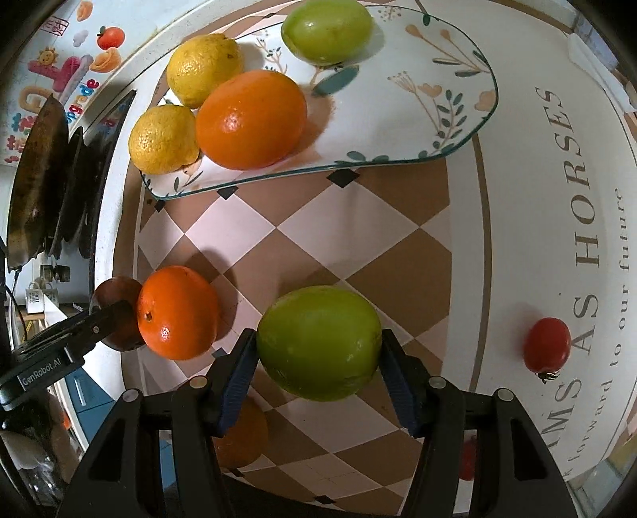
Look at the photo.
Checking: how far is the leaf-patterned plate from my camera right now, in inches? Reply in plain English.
Its depth is about 4.3 in.

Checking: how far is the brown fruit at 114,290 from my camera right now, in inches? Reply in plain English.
Its depth is about 5.2 in.

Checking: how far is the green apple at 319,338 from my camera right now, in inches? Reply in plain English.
Its depth is about 3.5 in.

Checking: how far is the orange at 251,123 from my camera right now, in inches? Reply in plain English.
Its depth is about 3.7 in.

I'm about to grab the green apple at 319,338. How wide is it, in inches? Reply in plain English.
I'd put it at 2.0 in.

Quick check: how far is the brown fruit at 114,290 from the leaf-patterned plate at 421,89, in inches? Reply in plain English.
Around 9.6 in.

